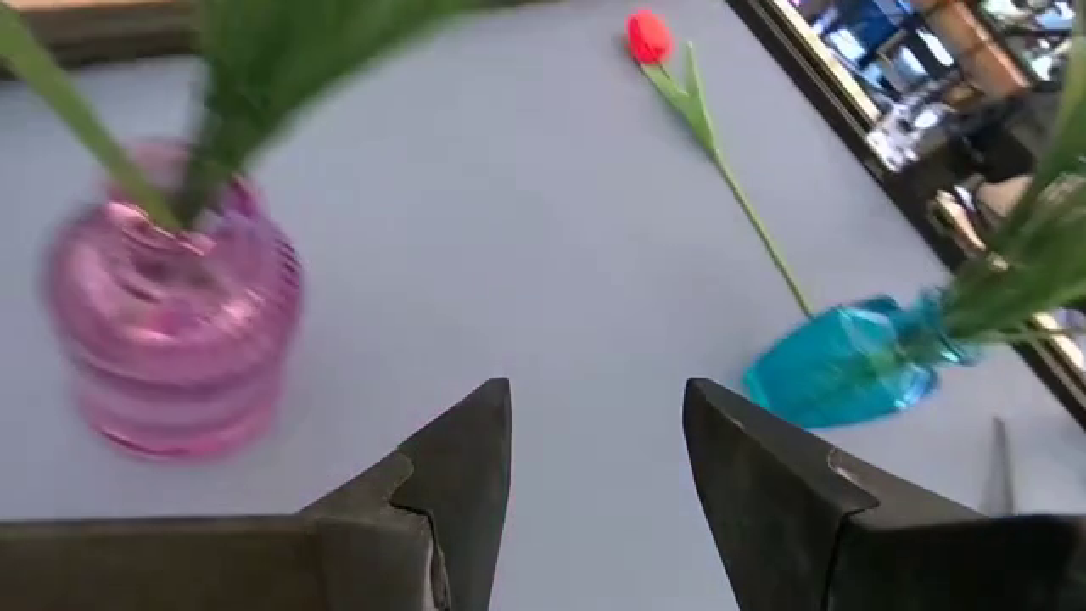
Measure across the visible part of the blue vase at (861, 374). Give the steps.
True span ≈ 6.7 cm
Edge pixels: (839, 306), (876, 417)
Span in pixels = sqrt((876 - 839)^2 + (417 - 306)^2) = 117 px
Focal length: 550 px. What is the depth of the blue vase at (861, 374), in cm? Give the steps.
Distance = focal length * true span / span in pixels = 550 * 6.7 / 117 = 31.5 cm
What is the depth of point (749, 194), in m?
0.507
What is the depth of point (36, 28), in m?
0.241
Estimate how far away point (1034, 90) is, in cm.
57.8
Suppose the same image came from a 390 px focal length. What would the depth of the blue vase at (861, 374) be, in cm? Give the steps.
Distance = focal length * true span / span in pixels = 390 * 6.7 / 117 = 22.3 cm
